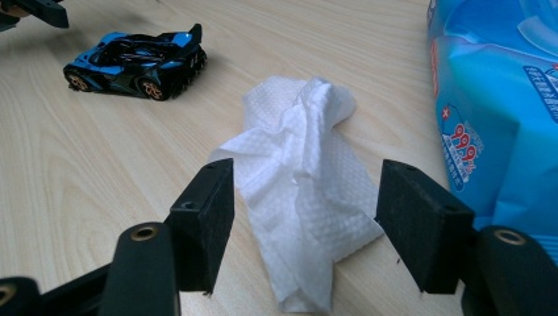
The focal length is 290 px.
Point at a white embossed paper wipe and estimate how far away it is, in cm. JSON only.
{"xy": [308, 191], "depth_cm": 12.4}
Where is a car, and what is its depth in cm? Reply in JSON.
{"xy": [138, 65], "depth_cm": 23.3}
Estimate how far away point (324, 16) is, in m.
0.29
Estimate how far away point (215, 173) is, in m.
0.09
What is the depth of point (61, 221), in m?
0.18
